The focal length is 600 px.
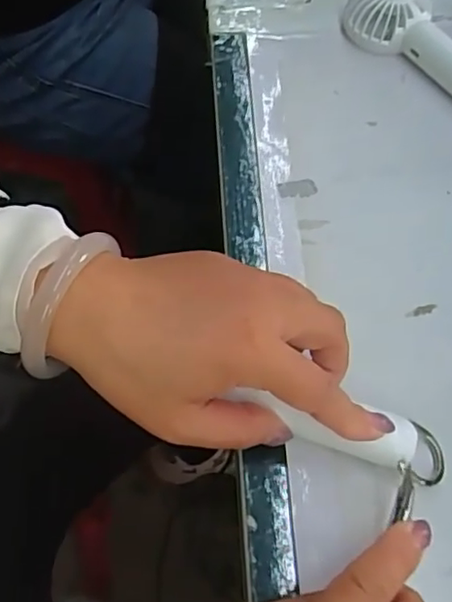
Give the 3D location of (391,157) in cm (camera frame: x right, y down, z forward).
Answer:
(10.5, -9.3, 39.2)

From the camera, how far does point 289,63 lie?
430 mm

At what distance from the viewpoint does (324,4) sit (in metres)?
0.457

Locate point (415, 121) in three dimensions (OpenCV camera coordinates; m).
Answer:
(0.125, -0.120, 0.408)

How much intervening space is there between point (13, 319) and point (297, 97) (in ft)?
0.858

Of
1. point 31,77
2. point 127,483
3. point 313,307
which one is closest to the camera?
point 313,307

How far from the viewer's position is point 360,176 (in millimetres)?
383

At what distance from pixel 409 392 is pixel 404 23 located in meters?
0.261

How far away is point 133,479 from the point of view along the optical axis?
38.67 inches

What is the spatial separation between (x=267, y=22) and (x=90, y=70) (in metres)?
0.270

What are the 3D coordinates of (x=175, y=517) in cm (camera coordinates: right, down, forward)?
(-8.3, 34.2, 95.5)

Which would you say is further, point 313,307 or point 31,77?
point 31,77

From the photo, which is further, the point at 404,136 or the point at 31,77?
the point at 31,77

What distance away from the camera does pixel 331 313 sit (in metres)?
0.280

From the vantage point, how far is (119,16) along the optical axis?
642 mm

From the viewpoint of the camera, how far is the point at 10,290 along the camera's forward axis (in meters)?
0.240

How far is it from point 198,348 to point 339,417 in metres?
0.073

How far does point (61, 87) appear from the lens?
2.076ft

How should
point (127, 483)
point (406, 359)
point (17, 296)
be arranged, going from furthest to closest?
1. point (127, 483)
2. point (406, 359)
3. point (17, 296)

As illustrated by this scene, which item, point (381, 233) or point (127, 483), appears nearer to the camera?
point (381, 233)

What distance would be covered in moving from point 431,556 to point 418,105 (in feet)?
0.930

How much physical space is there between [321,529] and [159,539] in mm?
717

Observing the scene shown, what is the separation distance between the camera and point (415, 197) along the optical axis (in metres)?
0.378
